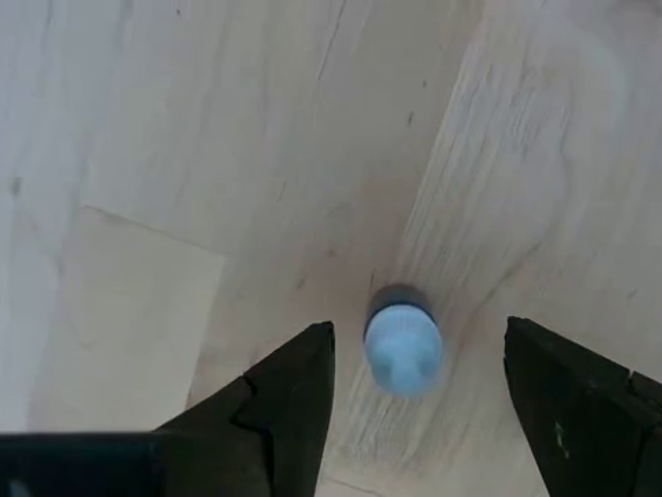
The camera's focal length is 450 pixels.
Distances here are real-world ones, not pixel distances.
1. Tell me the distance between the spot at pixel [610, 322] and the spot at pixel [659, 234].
around 26 millimeters
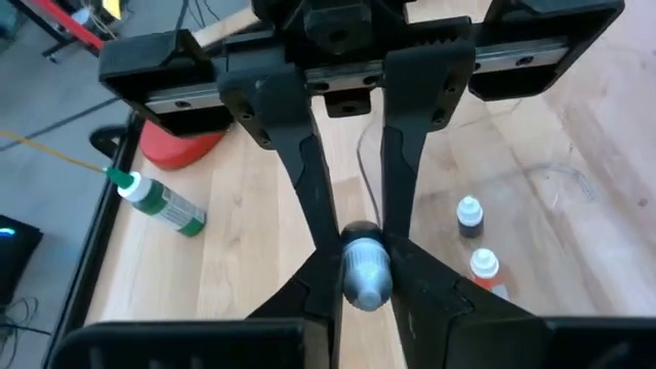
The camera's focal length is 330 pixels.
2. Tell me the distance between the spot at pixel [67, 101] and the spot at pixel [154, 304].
around 2733 millimeters
